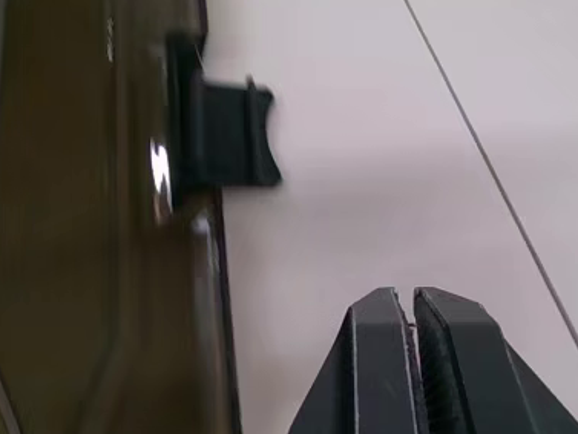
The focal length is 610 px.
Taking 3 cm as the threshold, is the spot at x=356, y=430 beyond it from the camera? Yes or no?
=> Yes
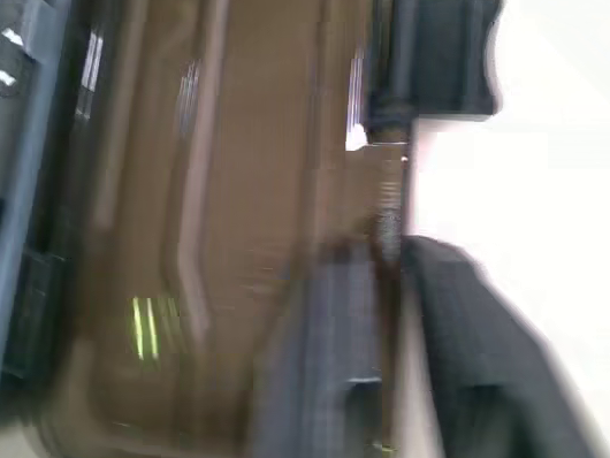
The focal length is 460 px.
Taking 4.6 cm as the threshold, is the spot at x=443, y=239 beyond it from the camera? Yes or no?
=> Yes
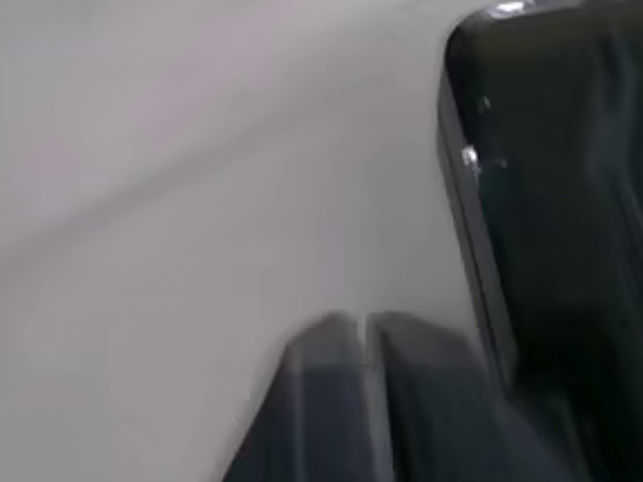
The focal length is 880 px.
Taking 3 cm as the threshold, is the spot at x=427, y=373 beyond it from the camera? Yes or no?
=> Yes
